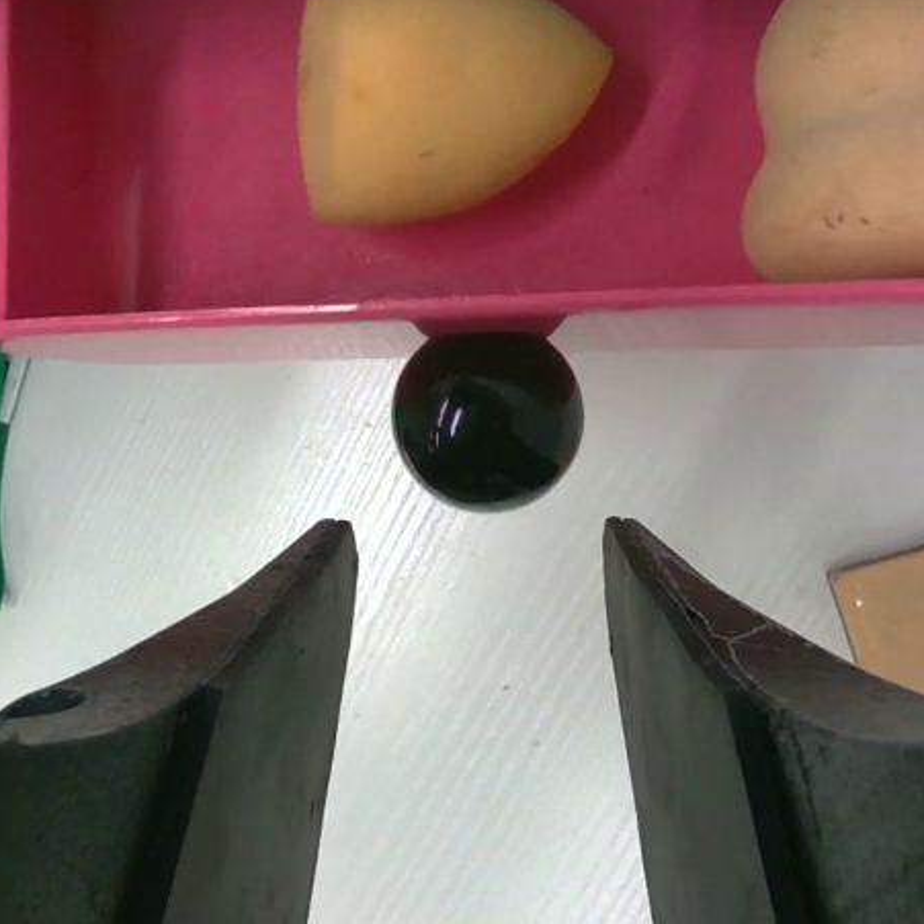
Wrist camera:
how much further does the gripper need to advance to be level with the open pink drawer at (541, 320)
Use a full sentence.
Along the tool axis, the open pink drawer at (541, 320) sits beyond the tool tip by 0.014 m.

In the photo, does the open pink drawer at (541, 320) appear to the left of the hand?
no

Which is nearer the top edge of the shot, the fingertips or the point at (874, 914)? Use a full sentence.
The fingertips are closer to the top edge than the point at (874, 914).

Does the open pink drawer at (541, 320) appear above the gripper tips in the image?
Yes.

